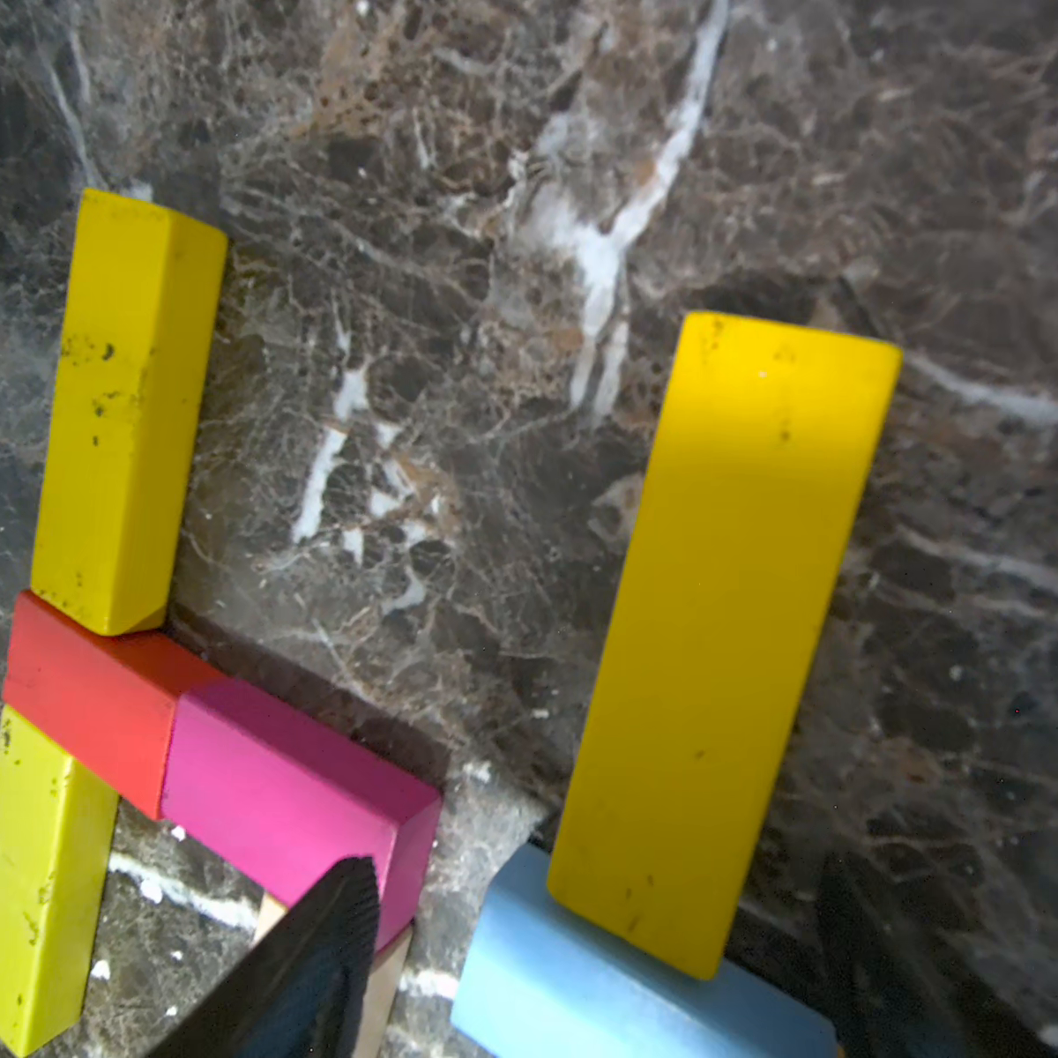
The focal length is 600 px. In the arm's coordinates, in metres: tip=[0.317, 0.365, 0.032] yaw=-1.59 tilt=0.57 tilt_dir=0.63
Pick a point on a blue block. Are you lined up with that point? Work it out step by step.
Blue block: pixel (559, 989)
Where the gripper would land: (594, 880)
Error right in the picture ≈ -0.007 m
Error up in the picture ≈ -0.019 m
Picture right, in the arm's axes = (cos(yaw), sin(yaw)) = (cos(-1.59), sin(-1.59)) = (-0.019, -1.000)
Picture up, in the arm's axes = (-sin(yaw), cos(yaw)) = (1.000, -0.019)
Move = error right × picture right + error up × picture up = -0.007 × (-0.019, -1.000) + (-0.019) × (1.000, -0.019) = (-0.019, 0.007) m
Target = tip + move = (0.317, 0.365) + (-0.019, 0.007) = (0.298, 0.372) m
Length of the move = √((-0.019)² + 0.007²) = 0.02025 m
Lined up (within 0.02 m)? 0.02025 ≥ 0.02, so no
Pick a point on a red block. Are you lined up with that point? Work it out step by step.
Red block: pixel (95, 689)
Where the gripper would land: (594, 880)
Error right in the picture ≈ -0.123 m
Error up in the picture ≈ 0.018 m
Picture right, in the arm's axes = (cos(yaw), sin(yaw)) = (cos(-1.59), sin(-1.59)) = (-0.019, -1.000)
Picture up, in the arm's axes = (-sin(yaw), cos(yaw)) = (1.000, -0.019)
Move = error right × picture right + error up × picture up = -0.123 × (-0.019, -1.000) + 0.018 × (1.000, -0.019) = (0.020, 0.123) m
Target = tip + move = (0.317, 0.365) + (0.020, 0.123) = (0.337, 0.488) m
Length of the move = √(0.020² + 0.123²) = 0.125 m
Lined up (within 0.02 m)? 0.125 ≥ 0.02, so no
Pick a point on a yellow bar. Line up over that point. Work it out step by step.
Yellow bar: pixel (777, 402)
Where the gripper would land: (594, 880)
Error right in the picture ≈ 0.028 m
Error up in the picture ≈ 0.070 m
Picture right, in the arm's axes = (cos(yaw), sin(yaw)) = (cos(-1.59), sin(-1.59)) = (-0.019, -1.000)
Picture up, in the arm's axes = (-sin(yaw), cos(yaw)) = (1.000, -0.019)
Move = error right × picture right + error up × picture up = 0.028 × (-0.019, -1.000) + 0.070 × (1.000, -0.019) = (0.069, -0.029) m
Target = tip + move = (0.317, 0.365) + (0.069, -0.029) = (0.386, 0.336) m
Length of the move = √(0.069² + (-0.029)²) = 0.075 m
Already lined up (within 0.02 m)? 0.075 ≥ 0.02, so no
